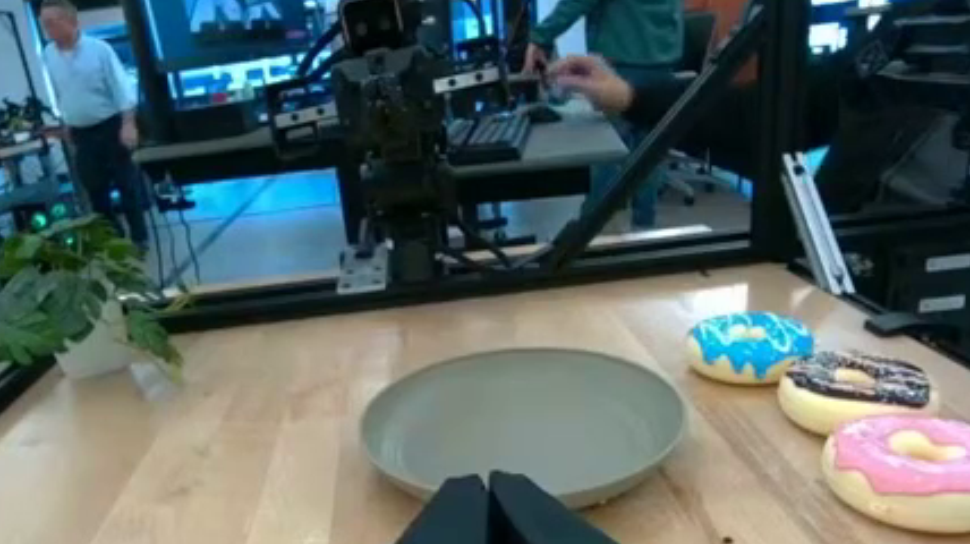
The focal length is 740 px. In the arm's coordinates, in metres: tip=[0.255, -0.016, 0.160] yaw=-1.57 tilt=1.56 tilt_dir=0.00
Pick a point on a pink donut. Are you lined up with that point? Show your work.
Pink donut: pixel (925, 472)
Going straight down, the gripper lands: below the picture
Error right in the picture ≈ 0.223 m
Error up in the picture ≈ 0.212 m
Picture right, in the arm's axes = (cos(yaw), sin(yaw)) = (cos(-1.57), sin(-1.57)) = (0.001, -1.000)
Picture up, in the arm's axes = (-sin(yaw), cos(yaw)) = (1.000, 0.001)
Move = error right × picture right + error up × picture up = 0.223 × (0.001, -1.000) + 0.212 × (1.000, 0.001) = (0.212, -0.223) m
Goal = tip + move = (0.255, -0.016) + (0.212, -0.223) = (0.467, -0.239) m
Distance to move = √(0.212² + (-0.223)²) = 0.308 m
Lined up (within 0.02 m)? 0.308 ≥ 0.02, so no
